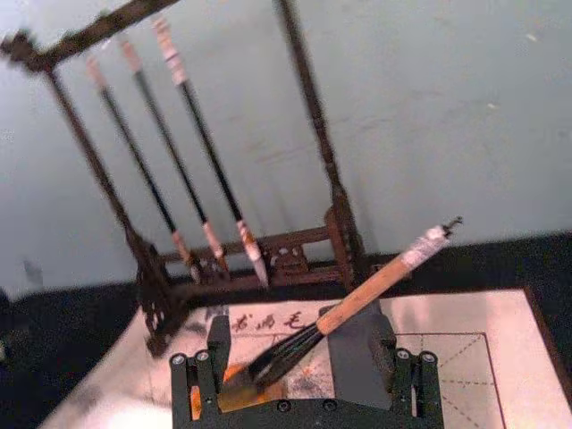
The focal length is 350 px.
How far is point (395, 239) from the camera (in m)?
0.450
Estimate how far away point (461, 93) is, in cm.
35.0
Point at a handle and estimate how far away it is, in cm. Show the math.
Pixel: (427, 245)
Opposite edges: (321, 331), (445, 230)
Size in pixels = √((445 − 321)² + (331 − 230)²) = 160 px
True size ≈ 11.6 cm
Distance from the camera = focal length × true size / size in pixels = 350 × 11.6 / 160 = 25.4 cm
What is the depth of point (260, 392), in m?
0.285
